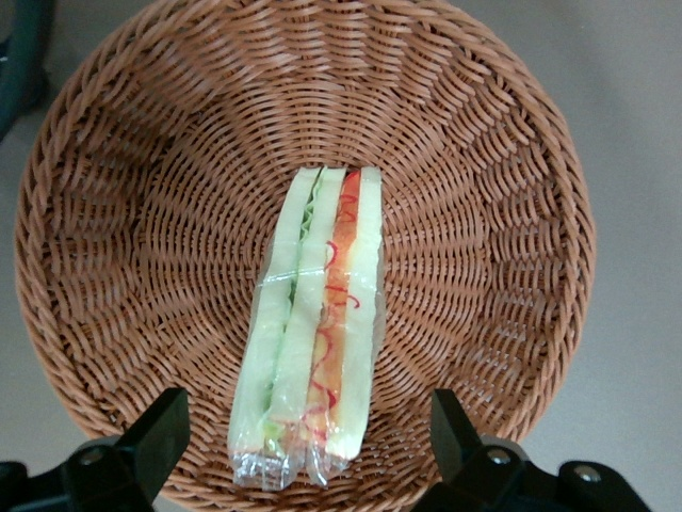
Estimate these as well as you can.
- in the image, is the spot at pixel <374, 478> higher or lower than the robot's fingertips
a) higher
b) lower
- b)
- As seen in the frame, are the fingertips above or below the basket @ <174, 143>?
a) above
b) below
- b)
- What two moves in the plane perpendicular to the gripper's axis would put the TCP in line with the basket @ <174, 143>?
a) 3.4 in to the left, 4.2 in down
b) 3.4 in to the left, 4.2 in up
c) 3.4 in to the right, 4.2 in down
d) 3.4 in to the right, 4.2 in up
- b)
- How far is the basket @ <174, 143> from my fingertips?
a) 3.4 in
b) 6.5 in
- b)
